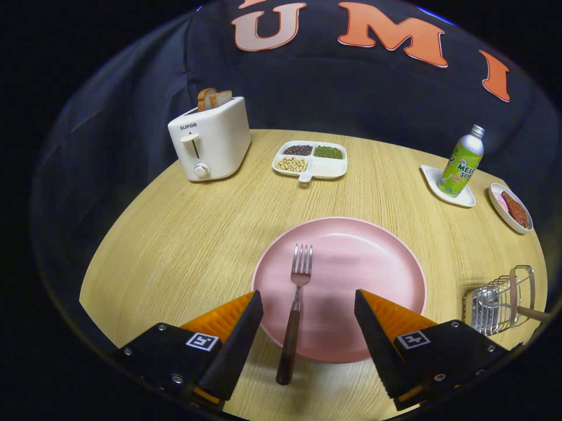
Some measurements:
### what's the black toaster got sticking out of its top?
The toaster is white; something brown sticks out

### Need the closer of the fork at (295,310) and the surface at (366,307) to the camera.
The surface at (366,307).

### Give me the range from the camera to the plate at (374,258).
Roughly 21.7 cm.

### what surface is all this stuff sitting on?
Light wood-look tabletop

### Using depth, how far is the plate at (374,258) from the surface at (366,307)?
Roughly 12.9 cm.

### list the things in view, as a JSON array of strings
["toaster", "divided dish with beans", "bottle", "small dish under bottle", "oval dish with food", "wire basket with handle", "plate", "fork", "gripper fingers", "dark backdrop with letters"]

